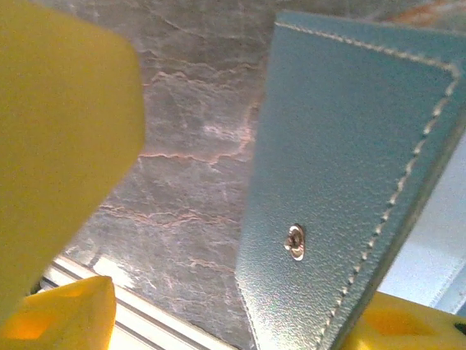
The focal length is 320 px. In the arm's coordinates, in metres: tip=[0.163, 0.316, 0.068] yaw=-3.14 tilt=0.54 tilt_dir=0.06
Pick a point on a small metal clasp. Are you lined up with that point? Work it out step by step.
Small metal clasp: at (295, 241)
Spot straight below the gripper: (248, 234)
Offset right in the image ≈ 0.021 m
Offset up in the image ≈ 0.020 m (measured parallel to the ground, though from here the point appears below the landing spot)
Image right, in the arm's axes = (cos(yaw), sin(yaw)) = (cos(-3.14), sin(-3.14)) = (-1.000, -0.002)
Image up, in the arm's axes = (-sin(yaw), cos(yaw)) = (0.002, -1.000)
Move = offset right × image right + offset up × image up = 0.021 × (-1.000, -0.002) + 0.020 × (0.002, -1.000) = (-0.021, -0.020) m
Target = tip + move = (0.163, 0.316) + (-0.021, -0.020) = (0.142, 0.296) m
Distance to move = √((-0.021)² + (-0.020)²) = 0.029 m
Lined up (within 0.02 m)? 0.029 ≥ 0.02, so no
